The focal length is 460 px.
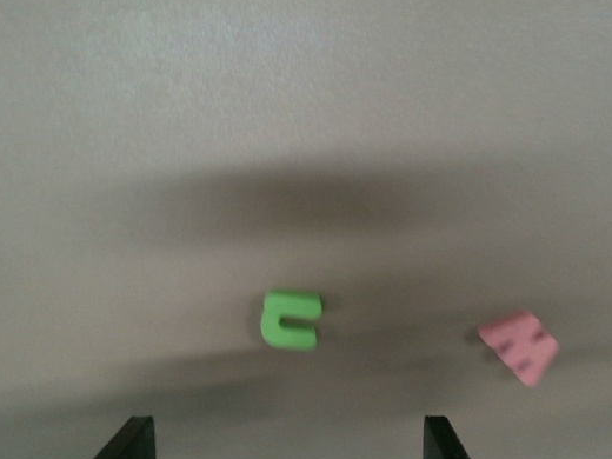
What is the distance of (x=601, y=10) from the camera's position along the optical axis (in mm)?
175

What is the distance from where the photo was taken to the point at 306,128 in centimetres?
17.8

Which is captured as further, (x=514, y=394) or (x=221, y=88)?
(x=514, y=394)

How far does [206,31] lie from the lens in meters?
0.169

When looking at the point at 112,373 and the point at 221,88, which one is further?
the point at 112,373

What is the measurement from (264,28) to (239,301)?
0.107 metres

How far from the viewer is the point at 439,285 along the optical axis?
196 millimetres

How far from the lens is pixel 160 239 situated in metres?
0.184

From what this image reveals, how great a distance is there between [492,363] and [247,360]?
0.113m

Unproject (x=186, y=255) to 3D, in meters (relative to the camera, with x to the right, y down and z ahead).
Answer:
(-0.048, 0.011, 0.187)

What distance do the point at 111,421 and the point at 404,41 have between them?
0.202 meters

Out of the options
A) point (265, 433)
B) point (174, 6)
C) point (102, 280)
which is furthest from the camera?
point (265, 433)

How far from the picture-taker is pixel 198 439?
0.206 metres

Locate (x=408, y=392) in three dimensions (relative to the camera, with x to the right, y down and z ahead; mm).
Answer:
(48, 76, 207)

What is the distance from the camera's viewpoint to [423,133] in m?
0.182

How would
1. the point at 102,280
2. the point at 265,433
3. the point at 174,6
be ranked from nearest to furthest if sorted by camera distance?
the point at 174,6, the point at 102,280, the point at 265,433

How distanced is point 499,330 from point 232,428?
130 millimetres

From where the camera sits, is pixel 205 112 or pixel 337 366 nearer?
pixel 205 112

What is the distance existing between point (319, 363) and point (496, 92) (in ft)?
0.442

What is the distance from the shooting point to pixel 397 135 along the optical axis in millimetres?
181

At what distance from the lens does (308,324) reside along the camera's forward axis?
0.197m

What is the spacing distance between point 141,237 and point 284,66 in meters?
0.086

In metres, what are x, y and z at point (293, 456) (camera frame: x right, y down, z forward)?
(-0.006, 0.108, 0.211)
